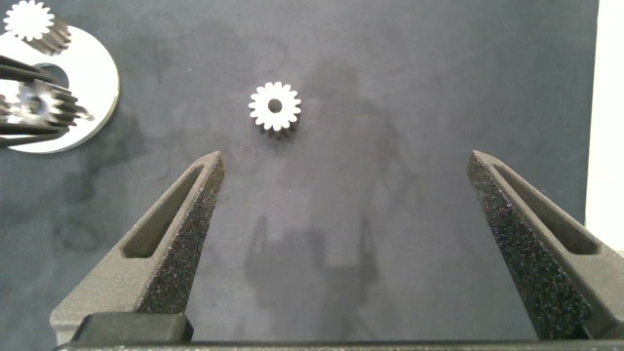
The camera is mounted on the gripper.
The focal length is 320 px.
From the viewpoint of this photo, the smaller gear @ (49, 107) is 25 cm away.
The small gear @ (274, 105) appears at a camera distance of 33 cm.
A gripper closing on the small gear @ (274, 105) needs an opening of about 5 cm.
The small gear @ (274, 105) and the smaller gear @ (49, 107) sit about 19 cm from each other.
